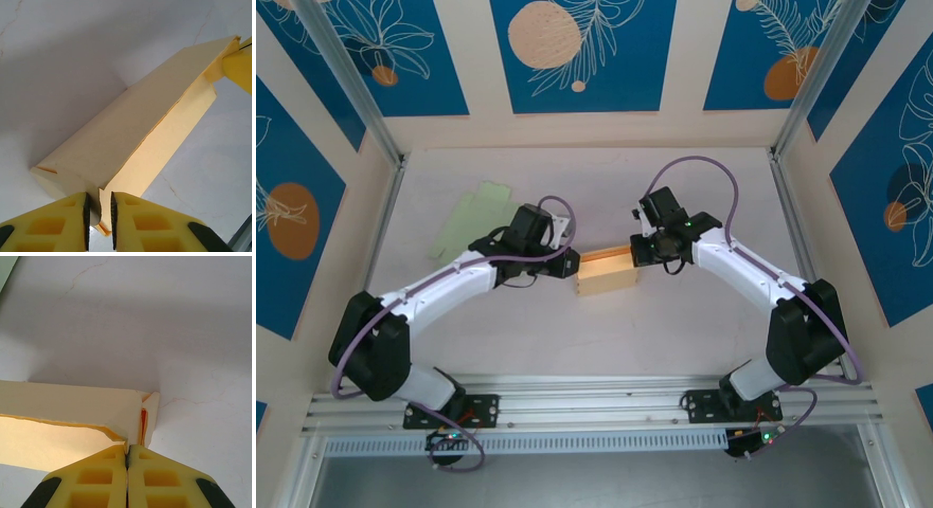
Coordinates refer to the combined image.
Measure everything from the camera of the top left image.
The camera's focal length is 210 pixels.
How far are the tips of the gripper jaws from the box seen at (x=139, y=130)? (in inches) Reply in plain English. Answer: The separation between the fingertips and the box seen at (x=139, y=130) measures 1.6 inches.
